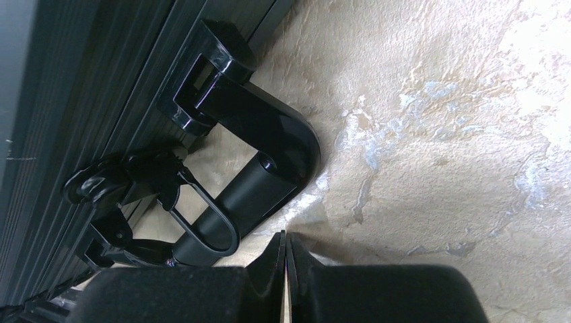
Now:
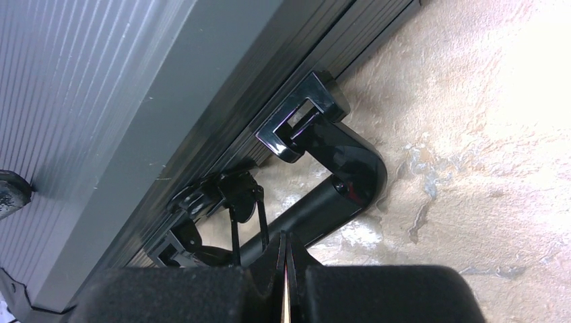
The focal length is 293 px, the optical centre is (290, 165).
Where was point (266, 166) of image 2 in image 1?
[202, 148]
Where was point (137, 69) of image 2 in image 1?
out of view
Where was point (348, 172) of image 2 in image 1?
[274, 147]
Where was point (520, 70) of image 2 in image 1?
[458, 13]
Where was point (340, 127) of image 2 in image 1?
[250, 90]
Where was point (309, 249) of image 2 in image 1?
[254, 237]
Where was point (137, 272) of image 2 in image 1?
on the gripper
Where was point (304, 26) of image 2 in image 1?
out of view
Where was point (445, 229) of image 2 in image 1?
[390, 205]
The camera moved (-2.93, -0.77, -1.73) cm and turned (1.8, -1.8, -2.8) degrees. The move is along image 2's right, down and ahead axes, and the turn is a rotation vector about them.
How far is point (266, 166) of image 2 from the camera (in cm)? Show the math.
Same point in image 1: (202, 148)
Lens distortion: small
Corrected for the turn = (202, 148) rotated by (-1.8, 1.8, 2.8) degrees = (213, 153)
Disparity in x = 213 - 266 = -53 px
Pixels from centre = 213 - 290 = -77 px
Depth = (focal length × move right - pixels from centre × move ahead) / disparity = (293 × (-2.93) - (-77) × (-1.73)) / (-53) = (-858.49 - 133.21) / (-53) = -991.7 / (-53) = 18.7 cm
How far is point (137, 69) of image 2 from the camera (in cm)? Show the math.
Same point in image 1: out of view, so can't triangulate
Depth ≈ 7.9 cm
